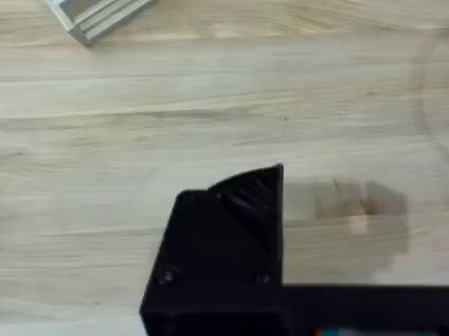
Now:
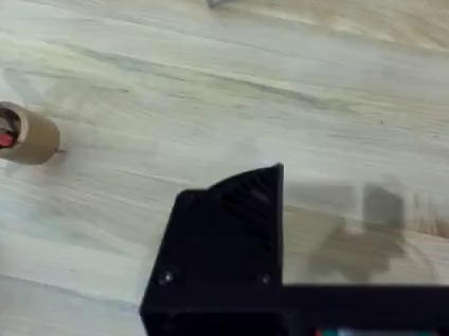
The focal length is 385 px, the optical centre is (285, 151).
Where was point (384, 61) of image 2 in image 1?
[274, 57]
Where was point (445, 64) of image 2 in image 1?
[334, 45]
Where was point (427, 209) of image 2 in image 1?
[348, 192]
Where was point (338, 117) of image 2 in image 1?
[241, 124]
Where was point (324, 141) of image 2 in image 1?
[233, 151]
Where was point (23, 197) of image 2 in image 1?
out of view
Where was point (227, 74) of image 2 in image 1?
[120, 110]
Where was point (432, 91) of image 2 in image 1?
[327, 75]
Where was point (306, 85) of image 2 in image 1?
[202, 100]
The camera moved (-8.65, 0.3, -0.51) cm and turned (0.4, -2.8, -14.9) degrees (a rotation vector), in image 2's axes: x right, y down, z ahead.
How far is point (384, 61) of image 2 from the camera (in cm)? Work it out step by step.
Same point in image 1: (274, 57)
Lens distortion: small
Corrected for the turn = (274, 57) rotated by (-0.4, 2.8, 14.9) degrees = (317, 62)
Shift in x = 317 - 384 = -67 px
Pixels from centre = 317 - 285 = 32 px
Depth = (focal length * move right - pixels from centre * move ahead) / shift = (385 * (-8.65) - 32 * (-0.51)) / (-67) = (-3330.25 - (-16.32)) / (-67) = -3313.93 / (-67) = 49.5 cm
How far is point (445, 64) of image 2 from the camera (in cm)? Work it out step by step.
Same point in image 1: (334, 45)
Lens distortion: small
Corrected for the turn = (334, 45) rotated by (-0.4, 2.8, 14.9) degrees = (378, 66)
Shift in x = 378 - 445 = -67 px
Pixels from centre = 378 - 285 = 93 px
Depth = (focal length * move right - pixels from centre * move ahead) / shift = (385 * (-8.65) - 93 * (-0.51)) / (-67) = (-3330.25 - (-47.43)) / (-67) = -3282.82 / (-67) = 49.0 cm
